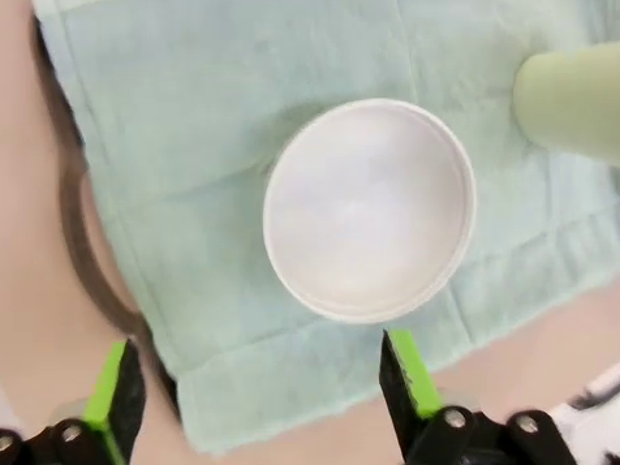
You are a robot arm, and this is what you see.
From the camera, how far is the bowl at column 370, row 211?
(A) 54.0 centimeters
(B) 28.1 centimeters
B
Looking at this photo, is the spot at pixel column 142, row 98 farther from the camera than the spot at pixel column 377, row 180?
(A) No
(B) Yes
A
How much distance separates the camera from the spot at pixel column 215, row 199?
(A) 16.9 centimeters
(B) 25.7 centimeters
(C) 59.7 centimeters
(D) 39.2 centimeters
B
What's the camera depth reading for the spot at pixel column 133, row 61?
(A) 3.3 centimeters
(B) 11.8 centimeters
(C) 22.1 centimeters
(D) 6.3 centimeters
C
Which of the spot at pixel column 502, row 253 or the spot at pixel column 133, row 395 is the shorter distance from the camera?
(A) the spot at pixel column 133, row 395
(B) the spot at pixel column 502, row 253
A
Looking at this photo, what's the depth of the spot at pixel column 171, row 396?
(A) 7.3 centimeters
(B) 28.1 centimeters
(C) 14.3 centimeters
B
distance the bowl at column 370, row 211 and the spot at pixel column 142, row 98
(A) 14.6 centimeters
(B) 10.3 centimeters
A
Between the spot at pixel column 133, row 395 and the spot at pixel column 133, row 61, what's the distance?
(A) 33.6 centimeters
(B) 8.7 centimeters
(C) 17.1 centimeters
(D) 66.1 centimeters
C
